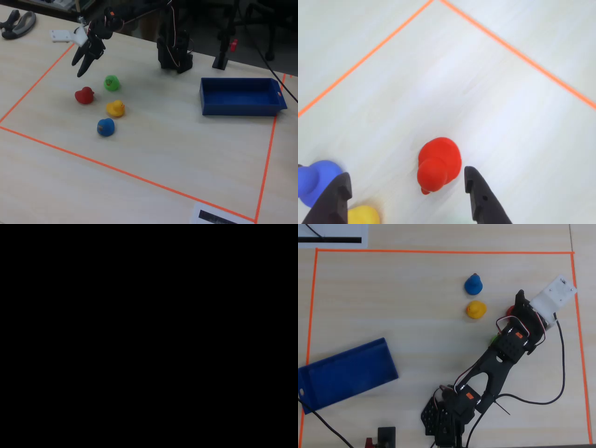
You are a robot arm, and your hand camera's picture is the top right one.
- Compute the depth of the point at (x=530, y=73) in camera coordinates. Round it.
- around 27 cm
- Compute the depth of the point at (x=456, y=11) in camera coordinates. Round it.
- around 31 cm
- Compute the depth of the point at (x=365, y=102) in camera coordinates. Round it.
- around 27 cm
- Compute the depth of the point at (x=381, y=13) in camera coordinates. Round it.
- around 32 cm
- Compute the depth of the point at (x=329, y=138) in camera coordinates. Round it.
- around 26 cm
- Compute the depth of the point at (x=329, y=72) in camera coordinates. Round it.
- around 29 cm
